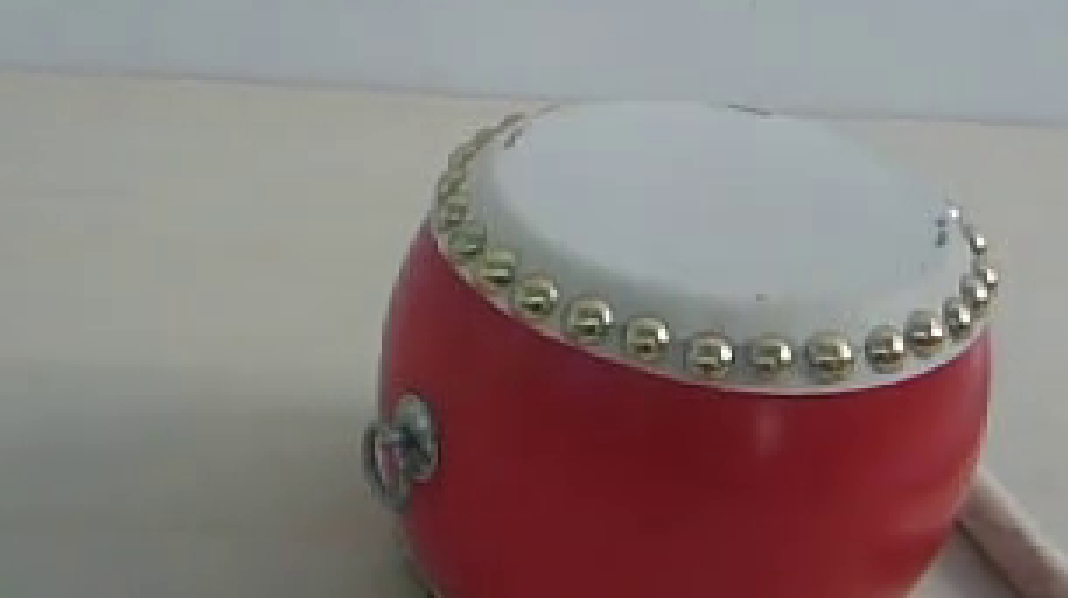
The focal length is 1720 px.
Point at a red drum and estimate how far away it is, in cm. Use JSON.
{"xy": [674, 445], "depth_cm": 34.4}
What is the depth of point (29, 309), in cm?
52.8
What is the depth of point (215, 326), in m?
0.53
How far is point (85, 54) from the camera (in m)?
0.67
